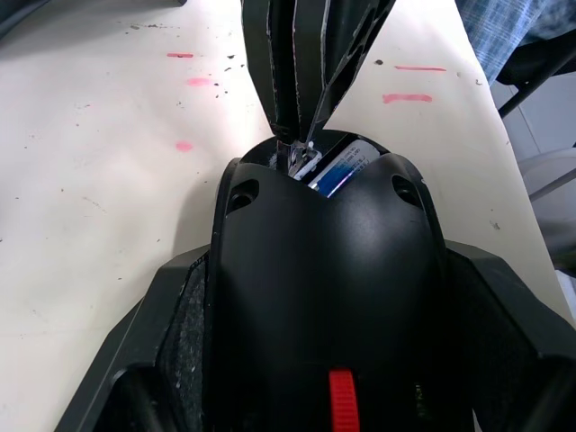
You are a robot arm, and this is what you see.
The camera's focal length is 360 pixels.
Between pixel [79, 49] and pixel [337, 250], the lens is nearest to pixel [337, 250].
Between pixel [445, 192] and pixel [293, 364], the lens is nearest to pixel [293, 364].
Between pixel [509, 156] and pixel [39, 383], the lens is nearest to pixel [39, 383].
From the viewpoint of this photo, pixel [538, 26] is 625 mm away.
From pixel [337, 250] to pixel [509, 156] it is 96 mm.
